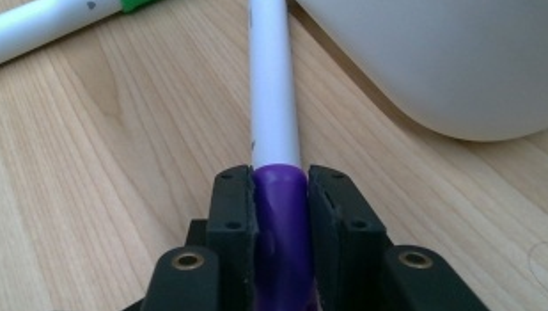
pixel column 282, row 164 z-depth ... 9.4 centimeters
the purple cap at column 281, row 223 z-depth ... 8.5 centimeters
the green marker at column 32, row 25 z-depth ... 13.6 centimeters
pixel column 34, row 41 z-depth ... 13.9 centimeters
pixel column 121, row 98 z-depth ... 13.5 centimeters
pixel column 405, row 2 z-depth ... 10.8 centimeters
